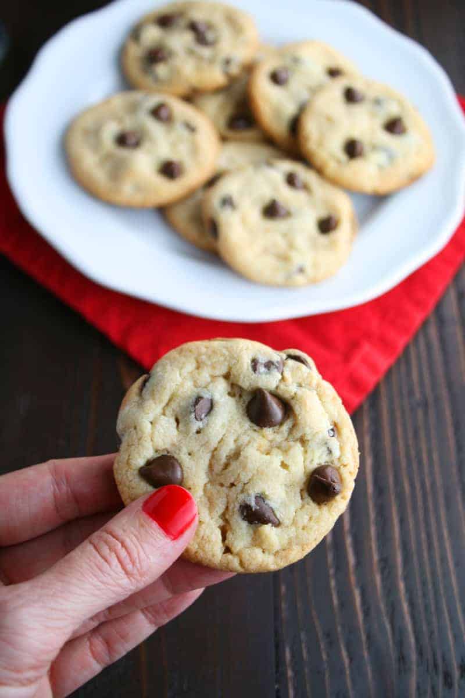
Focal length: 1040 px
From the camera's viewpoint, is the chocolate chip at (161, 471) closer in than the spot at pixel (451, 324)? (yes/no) yes
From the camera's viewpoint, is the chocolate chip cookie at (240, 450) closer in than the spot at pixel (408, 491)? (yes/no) yes
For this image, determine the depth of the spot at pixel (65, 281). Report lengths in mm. ~440 mm
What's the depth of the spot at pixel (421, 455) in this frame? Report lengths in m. ~0.414 m
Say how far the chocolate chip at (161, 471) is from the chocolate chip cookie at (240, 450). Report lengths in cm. ~2.4 cm
